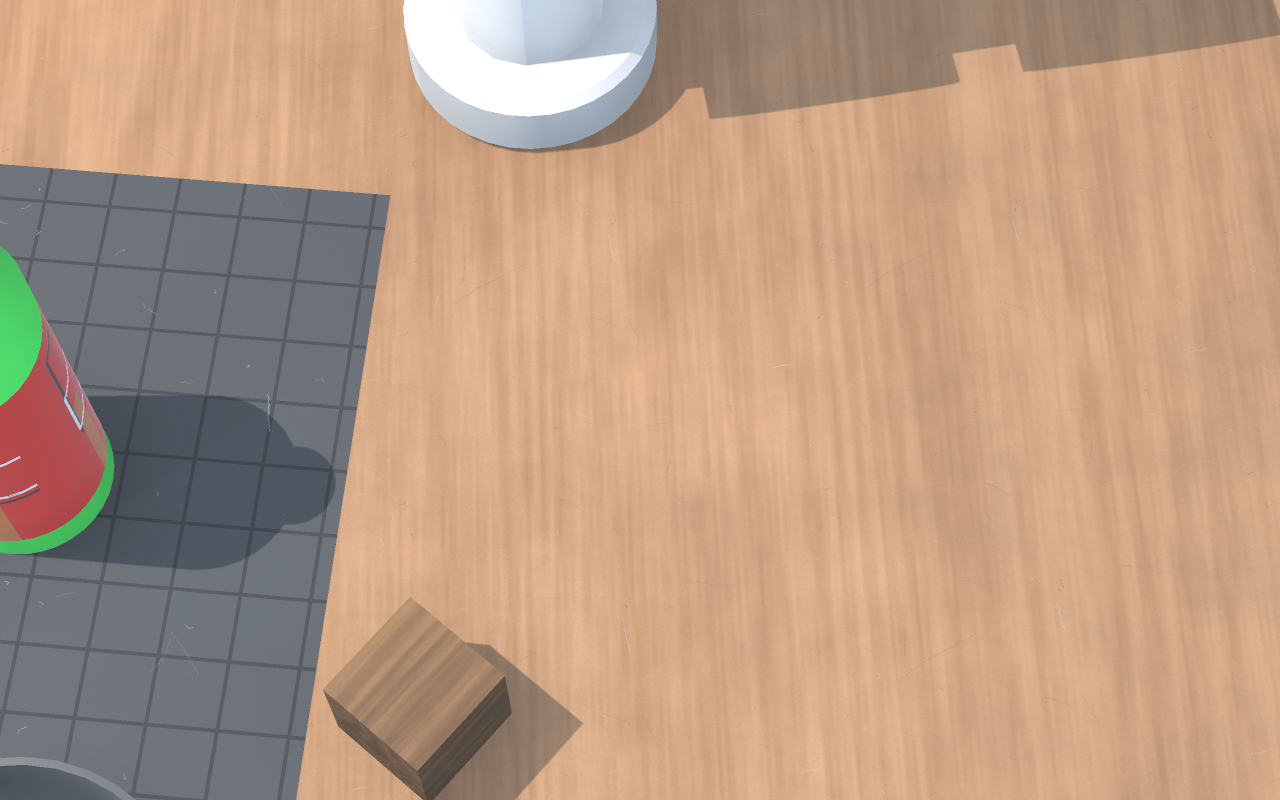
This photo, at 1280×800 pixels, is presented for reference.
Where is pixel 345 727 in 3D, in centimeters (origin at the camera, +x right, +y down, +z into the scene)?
(-11.3, 12.6, 92.3)

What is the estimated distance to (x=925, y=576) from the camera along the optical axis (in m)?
0.96

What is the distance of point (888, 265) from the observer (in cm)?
101.7

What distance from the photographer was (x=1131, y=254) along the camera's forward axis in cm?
101.8

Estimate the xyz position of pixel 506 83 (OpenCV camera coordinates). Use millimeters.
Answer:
(-56, -133, 1014)

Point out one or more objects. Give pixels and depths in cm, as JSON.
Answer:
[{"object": "block", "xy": [419, 700], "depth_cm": 89.0}]

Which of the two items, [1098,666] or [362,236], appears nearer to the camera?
[1098,666]

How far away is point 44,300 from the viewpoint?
101.2cm

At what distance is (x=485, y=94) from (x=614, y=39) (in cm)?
6.0

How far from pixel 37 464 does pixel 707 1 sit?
0.37 meters

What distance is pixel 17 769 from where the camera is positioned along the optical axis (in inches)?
34.44

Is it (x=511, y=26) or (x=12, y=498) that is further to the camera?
(x=511, y=26)

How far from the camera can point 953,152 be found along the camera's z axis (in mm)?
1039

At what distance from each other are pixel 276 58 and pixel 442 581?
0.846 ft

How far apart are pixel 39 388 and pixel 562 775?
245 mm

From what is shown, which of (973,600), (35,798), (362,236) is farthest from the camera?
(362,236)

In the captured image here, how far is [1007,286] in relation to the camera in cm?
101.2

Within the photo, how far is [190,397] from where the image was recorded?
3.258 ft
